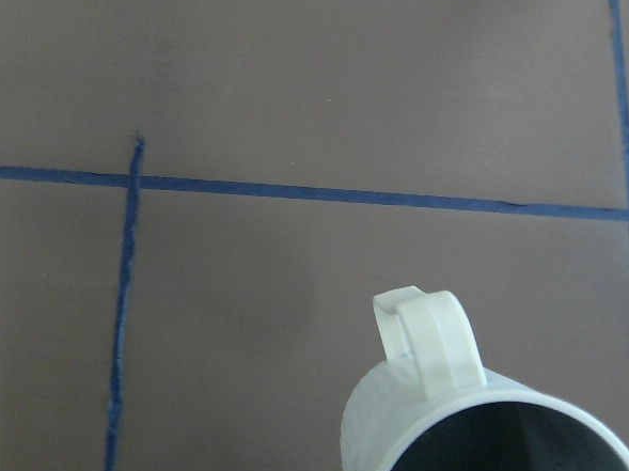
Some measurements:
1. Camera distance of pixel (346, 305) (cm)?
Maybe 37 cm.
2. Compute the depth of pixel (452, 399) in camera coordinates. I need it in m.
It's roughly 0.18 m from the lens.
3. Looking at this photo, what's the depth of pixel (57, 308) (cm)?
It's about 36 cm away.
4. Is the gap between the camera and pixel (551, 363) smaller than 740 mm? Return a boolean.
True
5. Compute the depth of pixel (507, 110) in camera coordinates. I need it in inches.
I'd say 16 in.
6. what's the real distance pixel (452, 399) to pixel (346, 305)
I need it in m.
Straight line: 0.20 m.
